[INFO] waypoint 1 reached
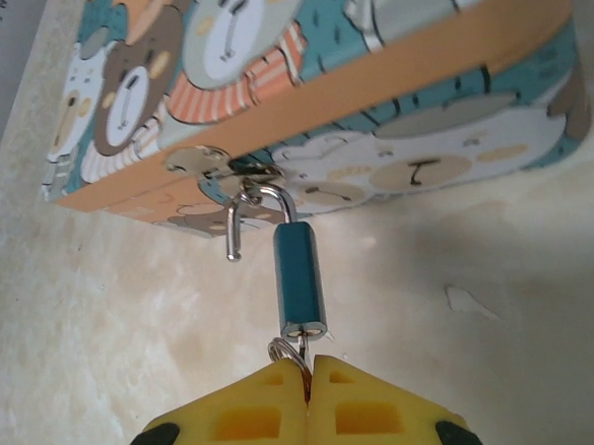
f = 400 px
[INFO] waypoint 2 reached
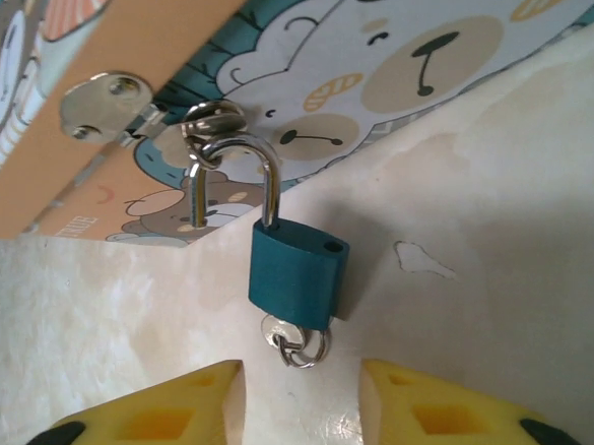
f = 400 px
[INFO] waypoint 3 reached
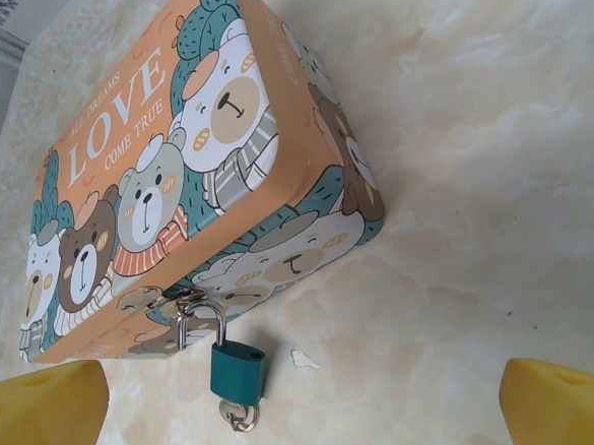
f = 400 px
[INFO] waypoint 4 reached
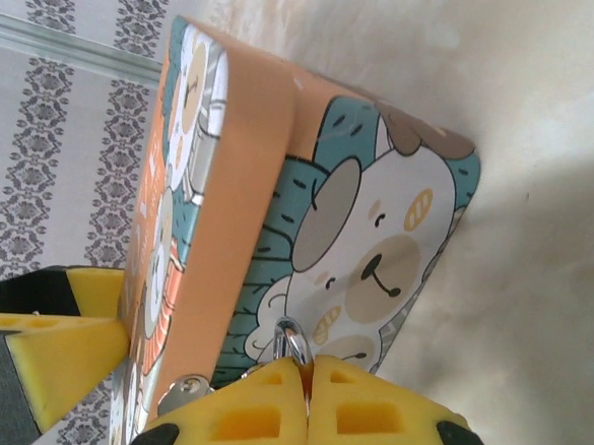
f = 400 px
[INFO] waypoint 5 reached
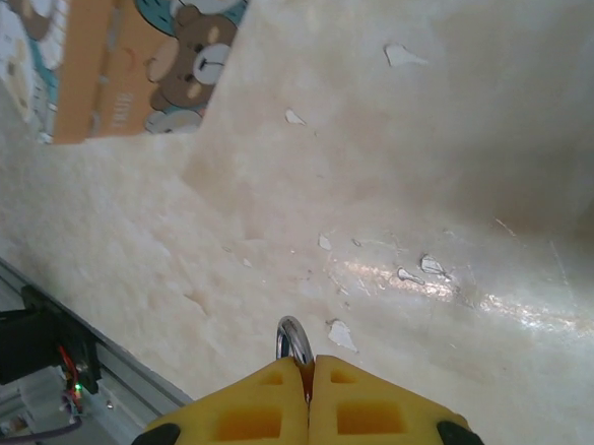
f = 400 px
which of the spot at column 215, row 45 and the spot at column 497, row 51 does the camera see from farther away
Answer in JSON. {"answer": "spot at column 215, row 45"}
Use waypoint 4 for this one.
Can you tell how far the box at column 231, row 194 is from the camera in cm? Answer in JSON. {"answer_cm": 8.0}
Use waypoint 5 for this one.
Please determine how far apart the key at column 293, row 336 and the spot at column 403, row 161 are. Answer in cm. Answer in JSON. {"answer_cm": 7.6}
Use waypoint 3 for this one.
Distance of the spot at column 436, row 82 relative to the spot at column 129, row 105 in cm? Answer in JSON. {"answer_cm": 13.7}
